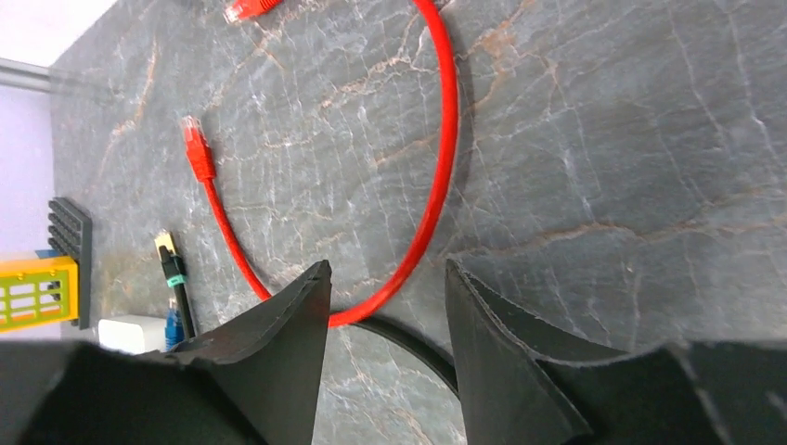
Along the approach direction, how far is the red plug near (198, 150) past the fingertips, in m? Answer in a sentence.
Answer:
For the fingertips to be even with the red plug near (198, 150), the arm must advance 0.120 m.
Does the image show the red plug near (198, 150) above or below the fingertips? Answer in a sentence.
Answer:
In the image, the red plug near (198, 150) is above the fingertips.
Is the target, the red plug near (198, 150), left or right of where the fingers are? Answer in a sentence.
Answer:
To line up with the red plug near (198, 150), the gripper must shift left.
